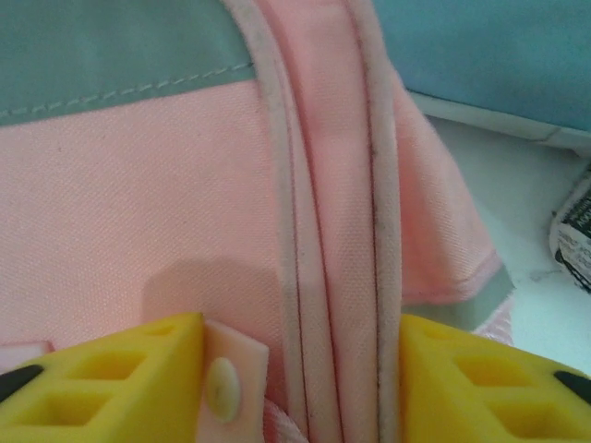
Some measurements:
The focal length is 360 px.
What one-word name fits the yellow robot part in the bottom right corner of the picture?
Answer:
Finger
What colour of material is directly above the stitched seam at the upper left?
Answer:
Grey-green material is directly above the stitched seam.
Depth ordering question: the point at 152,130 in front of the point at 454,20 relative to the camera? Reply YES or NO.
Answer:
YES
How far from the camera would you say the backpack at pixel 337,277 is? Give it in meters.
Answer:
0.080 m
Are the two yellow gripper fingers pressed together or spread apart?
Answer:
The two yellow fingers are spread apart, with a gap between them.
